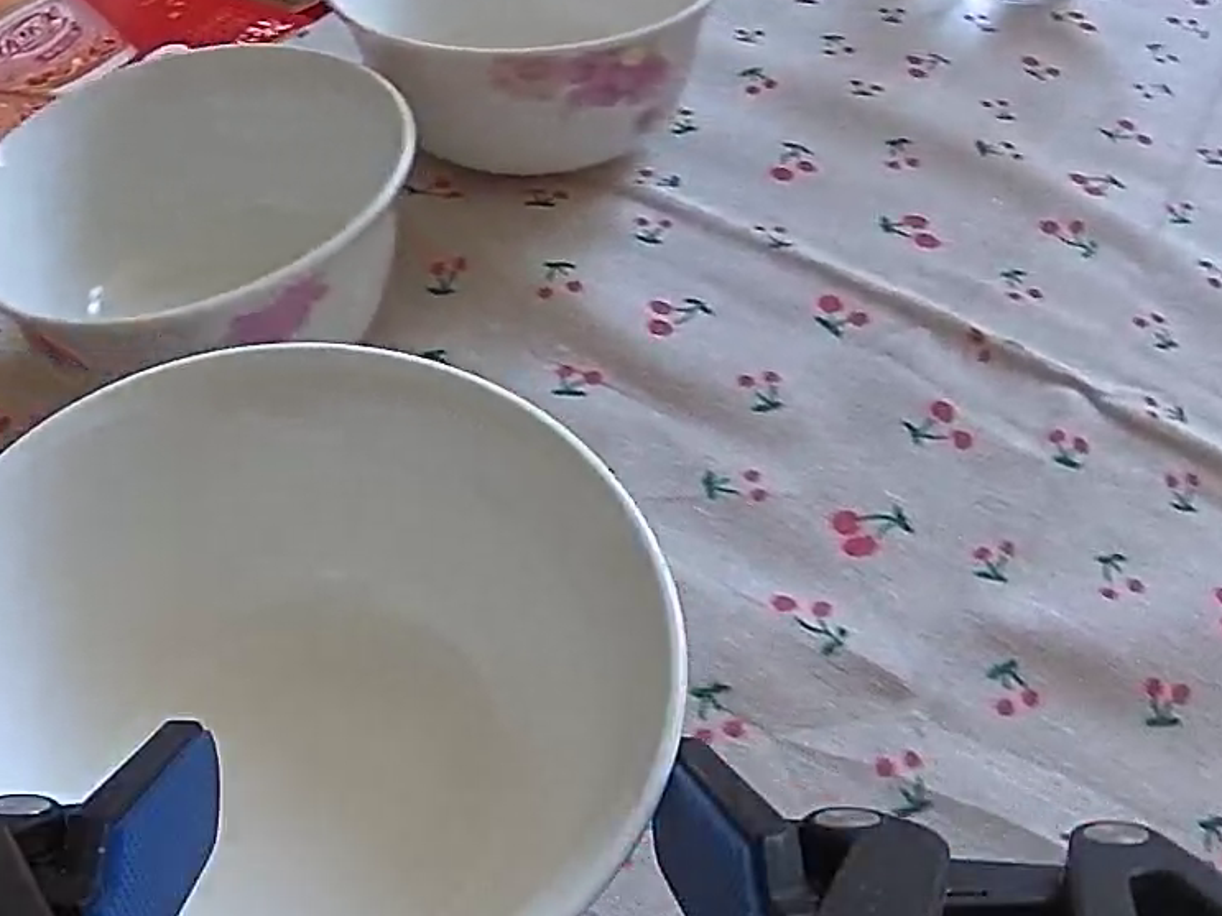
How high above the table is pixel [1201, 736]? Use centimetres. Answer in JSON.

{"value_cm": 0.0}

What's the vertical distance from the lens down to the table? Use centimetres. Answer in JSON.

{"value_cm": 20.5}

